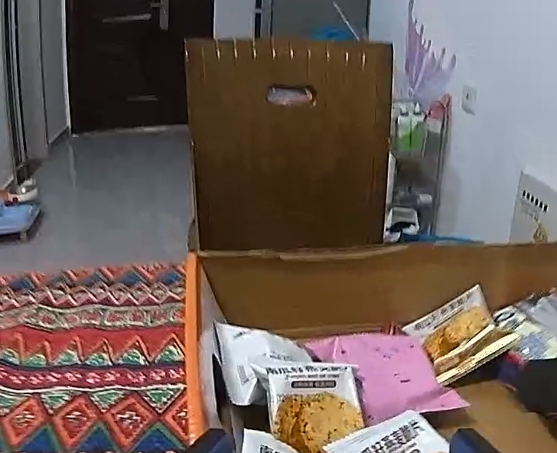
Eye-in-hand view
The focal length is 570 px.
Estimate the distance between the camera and the surface at (210,20).
Answer:
approximately 424 centimetres
What's the camera's distance to the surface at (11,62)?
Answer:
approximately 307 centimetres
What's the depth of the surface at (380,431) in this frame?
Answer:
approximately 27 centimetres
Given 200 centimetres, is the surface at (328,131) nearer the camera than that? (Y/N)
Answer:
Y
What distance is the surface at (13,244) from the camera at?
Answer:
approximately 237 centimetres
